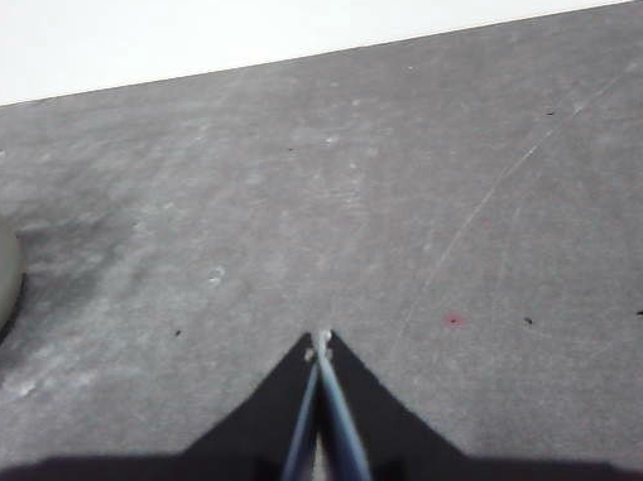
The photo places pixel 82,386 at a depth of 31 centimetres.
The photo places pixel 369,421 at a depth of 9 centimetres.
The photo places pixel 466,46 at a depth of 66 centimetres.
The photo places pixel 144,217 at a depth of 46 centimetres.
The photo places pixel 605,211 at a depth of 35 centimetres.
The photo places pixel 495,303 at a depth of 30 centimetres.
